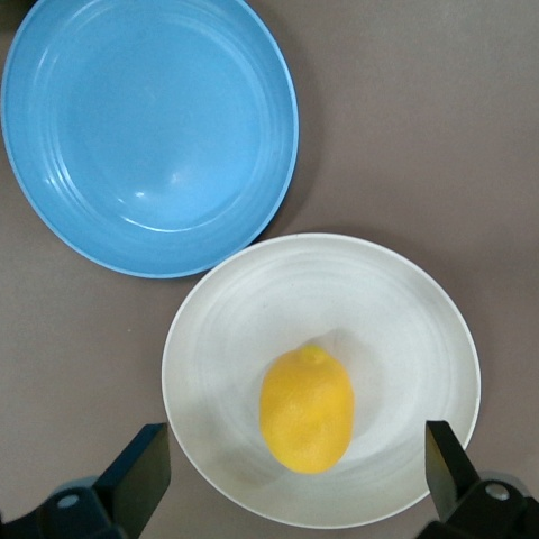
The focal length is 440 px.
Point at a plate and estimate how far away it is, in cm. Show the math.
Pixel: (413, 326)
Endpoints: (162, 381), (480, 381)
Apparent span = 480 - 162 = 318 px
True span ≈ 21.9 cm
Distance = focal length × true span / apparent span = 440 × 21.9 / 318 = 30.3 cm
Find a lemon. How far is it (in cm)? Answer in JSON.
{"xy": [307, 408], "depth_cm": 26.3}
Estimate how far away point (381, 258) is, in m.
0.282
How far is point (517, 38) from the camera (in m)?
0.272
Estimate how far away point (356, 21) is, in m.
0.278
